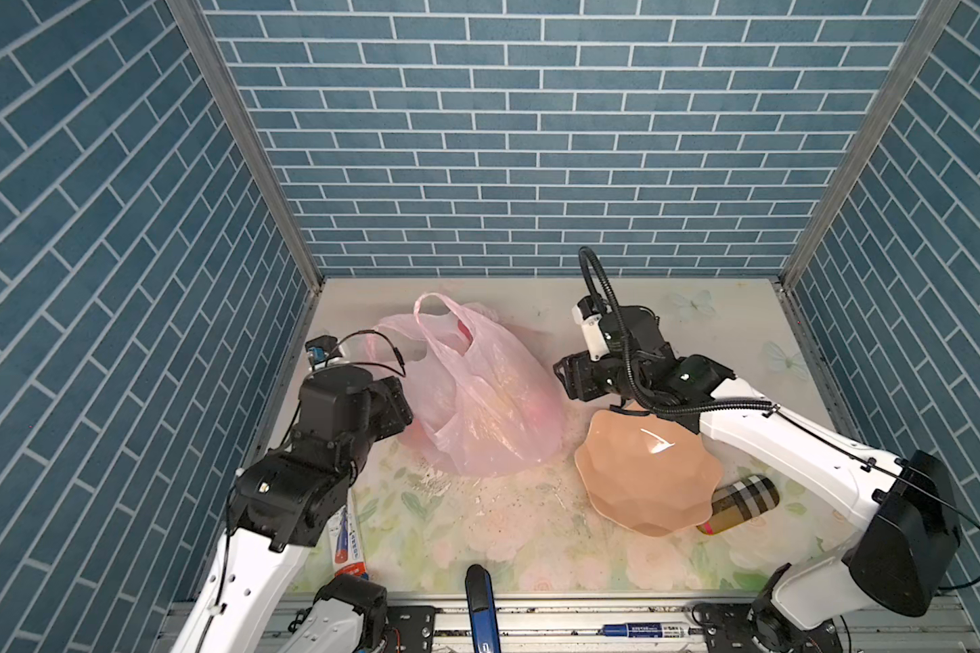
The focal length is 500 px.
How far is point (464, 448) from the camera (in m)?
0.82
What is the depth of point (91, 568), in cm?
63.0
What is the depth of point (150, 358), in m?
0.73
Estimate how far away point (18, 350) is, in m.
0.54
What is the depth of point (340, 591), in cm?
66.0
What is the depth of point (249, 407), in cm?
99.3
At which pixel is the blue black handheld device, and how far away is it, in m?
(479, 591), 0.774 m
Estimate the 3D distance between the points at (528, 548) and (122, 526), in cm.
58.2
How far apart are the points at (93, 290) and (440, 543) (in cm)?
61.1
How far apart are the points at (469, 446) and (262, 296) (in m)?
0.57
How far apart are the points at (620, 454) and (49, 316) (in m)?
0.84
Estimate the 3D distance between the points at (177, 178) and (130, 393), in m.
0.35
